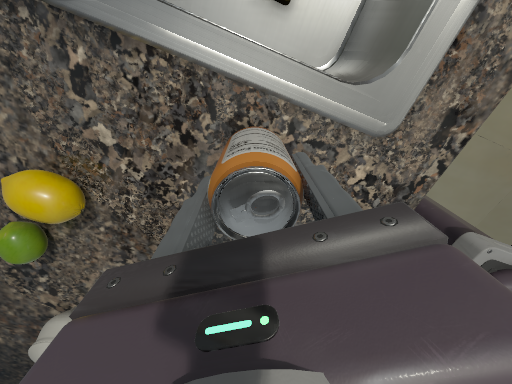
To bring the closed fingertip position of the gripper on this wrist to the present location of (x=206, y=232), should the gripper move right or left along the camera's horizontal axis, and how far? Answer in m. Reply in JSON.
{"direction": "left", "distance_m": 0.030}

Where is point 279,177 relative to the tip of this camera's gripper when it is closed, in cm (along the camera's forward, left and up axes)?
(-5.5, -1.4, -0.4)

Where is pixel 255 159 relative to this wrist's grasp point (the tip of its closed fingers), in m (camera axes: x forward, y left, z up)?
(-0.056, 0.000, 0.007)

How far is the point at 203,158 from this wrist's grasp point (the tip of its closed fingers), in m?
0.108

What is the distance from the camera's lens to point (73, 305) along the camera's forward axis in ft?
1.265

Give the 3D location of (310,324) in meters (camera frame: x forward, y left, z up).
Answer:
(0.045, -0.011, -0.027)

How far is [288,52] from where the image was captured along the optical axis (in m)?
0.363

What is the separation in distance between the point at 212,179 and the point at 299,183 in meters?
0.056

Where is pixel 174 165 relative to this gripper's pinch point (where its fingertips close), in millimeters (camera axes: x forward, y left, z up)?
(86, 101, 21)

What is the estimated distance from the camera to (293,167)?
0.458ft

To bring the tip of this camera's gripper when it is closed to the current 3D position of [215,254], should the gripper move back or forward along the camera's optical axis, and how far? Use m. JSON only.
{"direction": "back", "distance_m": 0.112}

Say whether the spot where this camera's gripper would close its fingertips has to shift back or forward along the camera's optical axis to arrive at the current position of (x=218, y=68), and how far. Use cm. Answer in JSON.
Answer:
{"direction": "forward", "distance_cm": 3.7}

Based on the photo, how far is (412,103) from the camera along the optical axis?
0.238 metres

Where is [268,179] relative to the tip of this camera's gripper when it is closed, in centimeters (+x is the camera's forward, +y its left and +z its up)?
(-5.6, -0.8, -0.5)

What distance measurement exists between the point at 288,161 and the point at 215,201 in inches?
2.08

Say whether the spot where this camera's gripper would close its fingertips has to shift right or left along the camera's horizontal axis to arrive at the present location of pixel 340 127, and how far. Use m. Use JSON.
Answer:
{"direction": "right", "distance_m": 0.098}

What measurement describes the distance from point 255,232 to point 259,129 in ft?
0.323

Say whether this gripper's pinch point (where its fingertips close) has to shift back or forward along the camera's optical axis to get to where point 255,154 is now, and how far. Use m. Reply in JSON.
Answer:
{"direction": "back", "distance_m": 0.053}

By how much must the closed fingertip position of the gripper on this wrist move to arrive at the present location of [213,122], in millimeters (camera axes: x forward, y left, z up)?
(64, 48, 67)

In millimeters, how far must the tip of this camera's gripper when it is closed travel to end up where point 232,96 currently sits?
108
